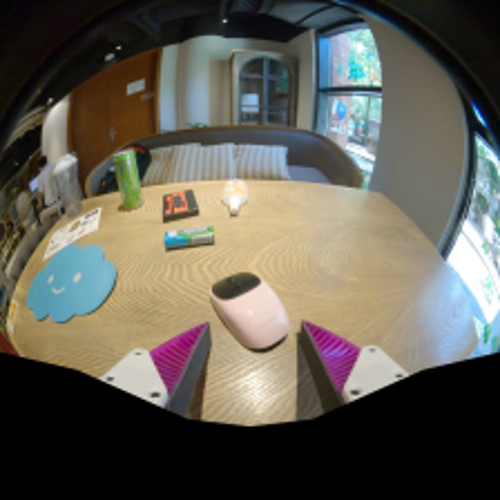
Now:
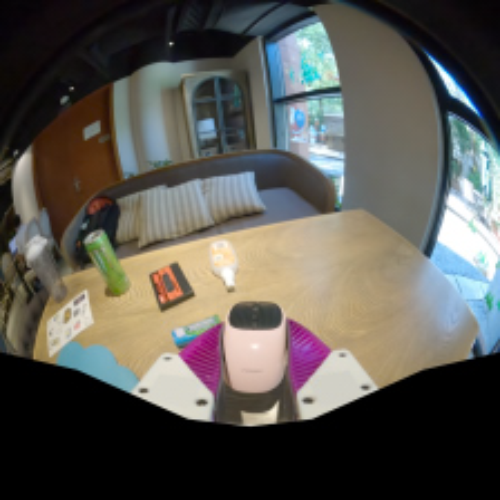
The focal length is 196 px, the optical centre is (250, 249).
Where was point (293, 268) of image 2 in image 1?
[298, 213]
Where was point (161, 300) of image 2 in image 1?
[167, 212]
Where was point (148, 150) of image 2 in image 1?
[189, 113]
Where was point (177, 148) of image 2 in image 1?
[218, 116]
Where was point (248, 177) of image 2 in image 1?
[281, 151]
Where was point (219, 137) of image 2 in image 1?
[261, 113]
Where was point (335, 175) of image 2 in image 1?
[366, 170]
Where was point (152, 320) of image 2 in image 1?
[152, 228]
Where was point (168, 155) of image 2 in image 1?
[208, 121]
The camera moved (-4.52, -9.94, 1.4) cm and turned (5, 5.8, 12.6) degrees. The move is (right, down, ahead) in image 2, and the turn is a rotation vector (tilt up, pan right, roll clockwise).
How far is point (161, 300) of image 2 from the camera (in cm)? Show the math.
Same point in image 1: (167, 212)
Lens distortion: too large to triangulate
Estimated depth ≈ 34.3 cm
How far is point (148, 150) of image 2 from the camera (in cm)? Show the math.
Same point in image 1: (189, 113)
Lens distortion: too large to triangulate
Estimated depth ≈ 215.9 cm
